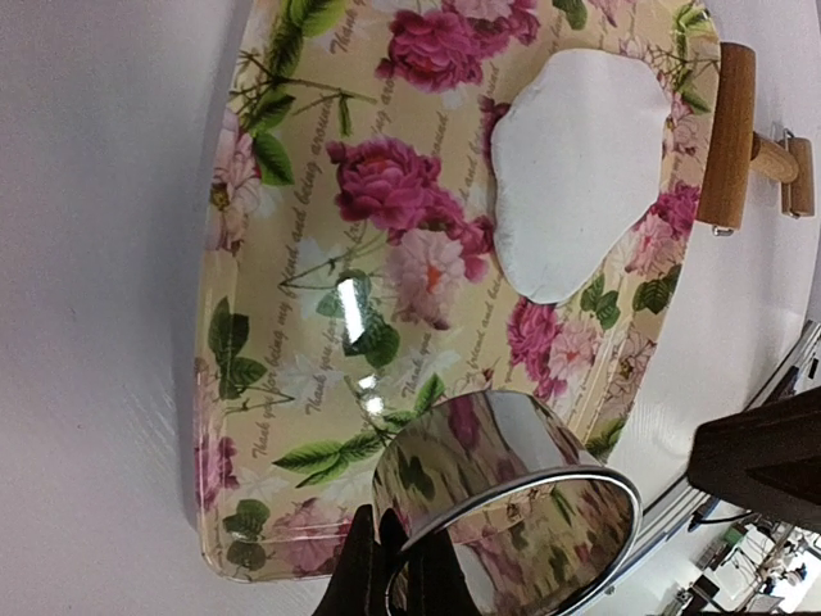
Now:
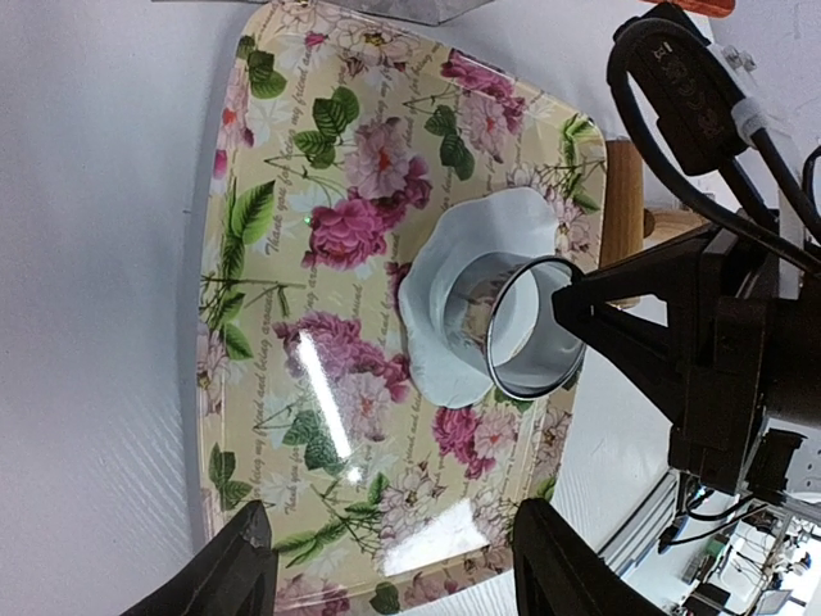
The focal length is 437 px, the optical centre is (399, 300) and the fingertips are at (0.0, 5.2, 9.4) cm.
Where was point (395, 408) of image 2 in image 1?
[467, 289]
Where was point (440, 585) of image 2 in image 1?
[478, 532]
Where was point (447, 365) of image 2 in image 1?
[538, 242]
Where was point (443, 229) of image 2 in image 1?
[550, 73]
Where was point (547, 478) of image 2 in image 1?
[616, 417]
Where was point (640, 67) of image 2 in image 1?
out of view
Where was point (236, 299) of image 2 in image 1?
[282, 103]
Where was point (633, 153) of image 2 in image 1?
[748, 61]
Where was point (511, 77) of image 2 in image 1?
out of view
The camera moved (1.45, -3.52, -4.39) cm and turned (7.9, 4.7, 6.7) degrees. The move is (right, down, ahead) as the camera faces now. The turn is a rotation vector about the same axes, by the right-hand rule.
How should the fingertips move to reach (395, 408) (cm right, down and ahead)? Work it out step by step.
In image 1: (467, 289)
Lens distortion: small
Without the rotation = (467, 289) rotated by (-7.9, -4.7, -6.7) degrees = (433, 343)
Shift in y = 343 - 408 = -65 px
Pixels from centre = 343 - 300 = 43 px
Depth = (focal length × move down - pixels from centre × move ahead) / shift = (437 × (-3.52) - 43 × (-4.39)) / (-65) = (-1538.24 - (-188.77)) / (-65) = -1349.47 / (-65) = 20.8 cm
Right of the camera ≈ -0.2 cm
Down from the camera ≈ 5.3 cm
From the fingertips = (right, down, depth) - fingertips = (-0.2, 5.3, 20.8) - (0.0, 5.2, 9.4) = (-0.2, 0.1, 11.4) cm
Would the fingertips close on that exact spot? no
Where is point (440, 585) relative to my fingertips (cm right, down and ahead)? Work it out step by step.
In image 1: (478, 532)
Lens distortion: too large to triangulate
Depth by eye ≈ 22.9 cm
Right of the camera ≈ 2.5 cm
Down from the camera ≈ 17.6 cm
From the fingertips = (right, down, depth) - fingertips = (2.5, 17.6, 22.9) - (0.0, 5.2, 9.4) = (2.5, 12.4, 13.5) cm
Would the fingertips close on that exact spot? no
